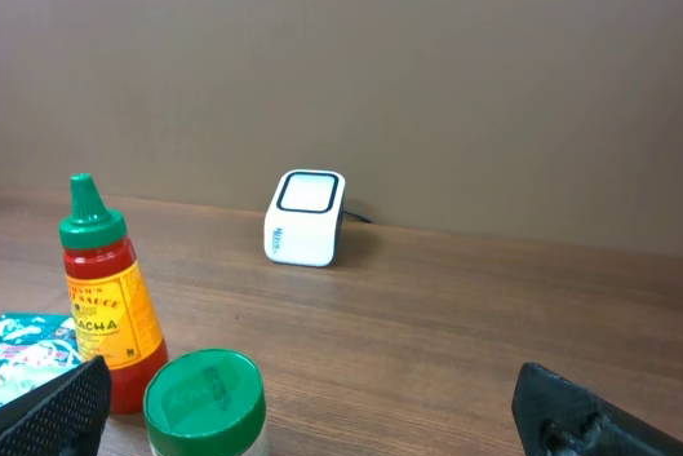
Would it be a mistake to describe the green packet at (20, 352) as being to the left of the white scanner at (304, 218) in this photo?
no

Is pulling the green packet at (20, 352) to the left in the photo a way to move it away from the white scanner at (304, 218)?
yes

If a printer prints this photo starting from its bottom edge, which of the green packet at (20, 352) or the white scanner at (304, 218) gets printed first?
the green packet

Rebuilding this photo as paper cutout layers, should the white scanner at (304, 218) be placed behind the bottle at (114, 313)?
yes

